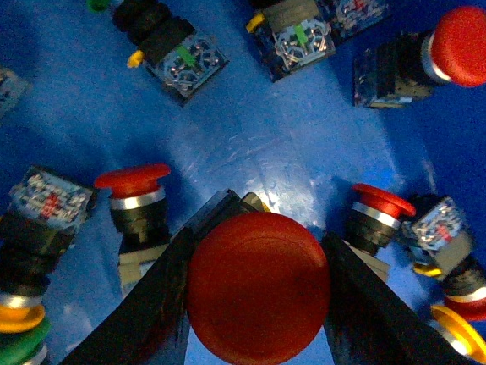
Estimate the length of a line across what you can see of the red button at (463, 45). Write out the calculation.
Real size ≈ 3.6 cm
Opposite edges: (463, 7), (463, 85)
Size in the image = 85 - 7 = 78 px
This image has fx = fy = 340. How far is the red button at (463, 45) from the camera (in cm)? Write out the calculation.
Distance from the camera = focal length · real size / size in the image = 340 · 3.6 / 78 = 15.7 cm
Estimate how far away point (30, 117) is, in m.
0.186
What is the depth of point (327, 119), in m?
0.225
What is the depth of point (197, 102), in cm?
20.7
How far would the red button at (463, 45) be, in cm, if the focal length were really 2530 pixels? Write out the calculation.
Distance from the camera = focal length · real size / size in the image = 2530 · 3.6 / 78 = 116.8 cm
